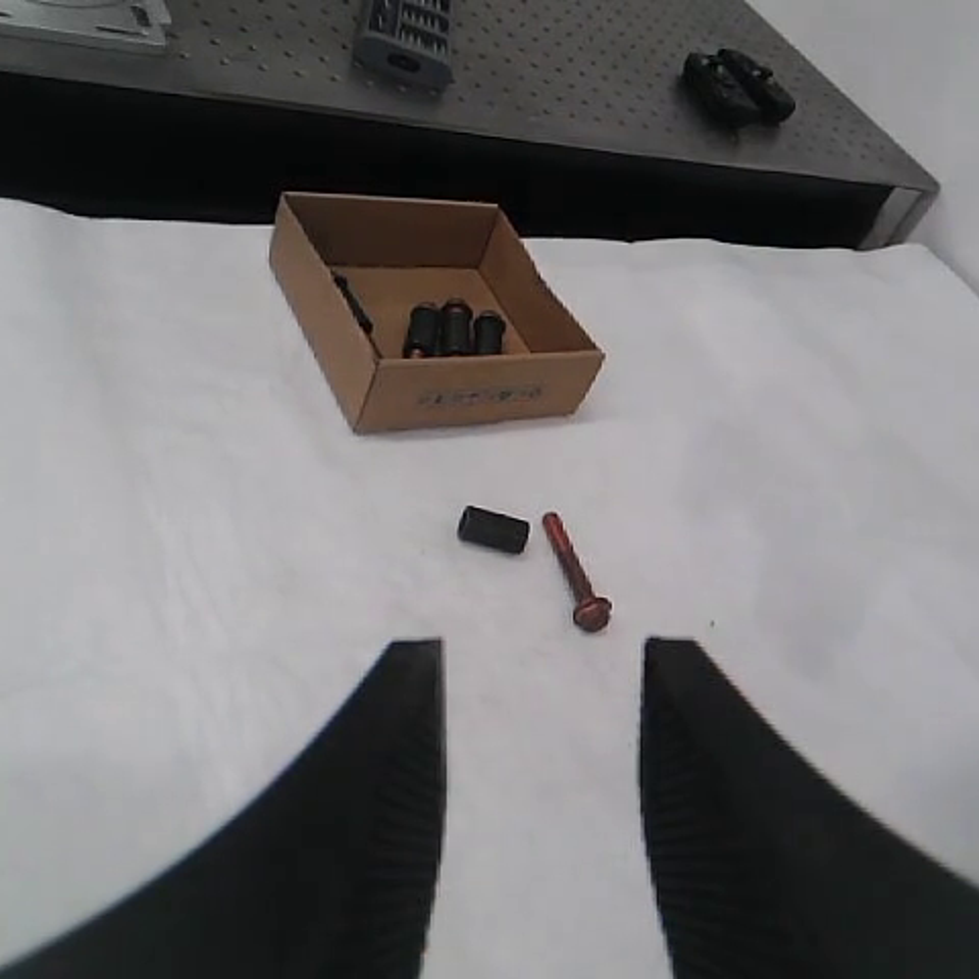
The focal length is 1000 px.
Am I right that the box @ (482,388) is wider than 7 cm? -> Yes
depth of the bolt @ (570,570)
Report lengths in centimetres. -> The camera is 50.3 cm from the bolt @ (570,570).
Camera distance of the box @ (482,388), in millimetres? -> I'd estimate 542 mm.
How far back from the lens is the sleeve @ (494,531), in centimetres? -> It's 49.6 cm away.
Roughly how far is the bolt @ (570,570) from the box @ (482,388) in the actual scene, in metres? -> Roughly 0.111 m.
